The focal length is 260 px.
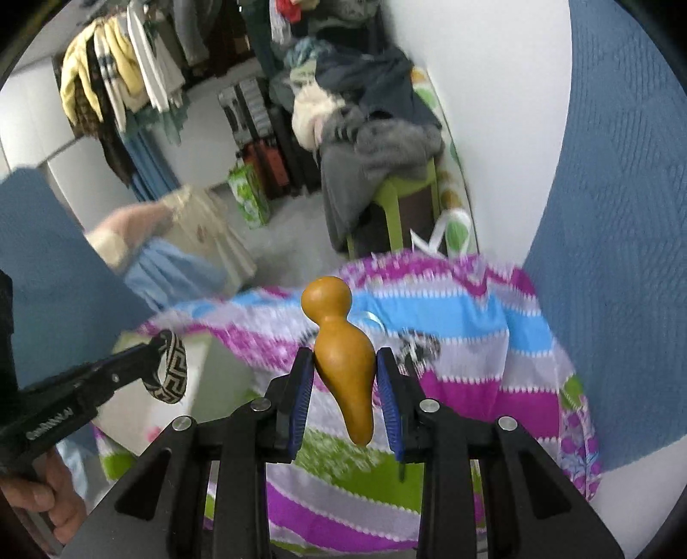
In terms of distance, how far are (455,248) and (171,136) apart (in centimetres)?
177.4

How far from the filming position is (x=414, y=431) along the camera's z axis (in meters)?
0.069

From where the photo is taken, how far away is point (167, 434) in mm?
56

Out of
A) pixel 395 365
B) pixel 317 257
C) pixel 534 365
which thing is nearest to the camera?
pixel 395 365

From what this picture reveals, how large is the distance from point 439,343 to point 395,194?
0.434 metres

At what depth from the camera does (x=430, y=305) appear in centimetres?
35.1

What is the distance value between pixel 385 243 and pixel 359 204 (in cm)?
34.4

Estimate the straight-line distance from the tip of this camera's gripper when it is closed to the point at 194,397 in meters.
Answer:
0.204

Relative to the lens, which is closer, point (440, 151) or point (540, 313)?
point (540, 313)

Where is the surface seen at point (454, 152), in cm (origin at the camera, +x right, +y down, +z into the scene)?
(36.5, -43.1, 70.8)

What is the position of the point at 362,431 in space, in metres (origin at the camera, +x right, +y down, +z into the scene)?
(0.009, 0.062, 0.101)

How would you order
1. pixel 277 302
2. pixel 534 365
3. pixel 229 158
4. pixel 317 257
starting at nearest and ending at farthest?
pixel 534 365
pixel 277 302
pixel 317 257
pixel 229 158

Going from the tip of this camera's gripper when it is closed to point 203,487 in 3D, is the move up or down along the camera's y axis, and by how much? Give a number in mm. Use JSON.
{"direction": "down", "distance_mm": 23}

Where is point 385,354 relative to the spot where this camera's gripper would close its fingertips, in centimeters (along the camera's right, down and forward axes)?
(1.9, -0.7, -1.8)

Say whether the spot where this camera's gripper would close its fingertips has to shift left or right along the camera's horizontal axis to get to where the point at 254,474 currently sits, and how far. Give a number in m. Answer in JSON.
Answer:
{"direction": "left", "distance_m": 0.022}

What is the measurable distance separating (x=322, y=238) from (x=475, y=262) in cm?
93.0

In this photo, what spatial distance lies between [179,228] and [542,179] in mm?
863

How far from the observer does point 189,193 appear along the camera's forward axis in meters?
0.705

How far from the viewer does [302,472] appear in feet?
0.807

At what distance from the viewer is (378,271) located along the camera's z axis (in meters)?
0.434

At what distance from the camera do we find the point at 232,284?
0.898 metres

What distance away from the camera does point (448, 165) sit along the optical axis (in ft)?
2.293

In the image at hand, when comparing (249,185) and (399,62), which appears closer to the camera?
(399,62)

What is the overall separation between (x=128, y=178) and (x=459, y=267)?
1.892 m

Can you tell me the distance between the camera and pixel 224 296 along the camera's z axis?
813 millimetres

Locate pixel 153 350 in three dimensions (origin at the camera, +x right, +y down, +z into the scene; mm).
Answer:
(-120, 41, 135)
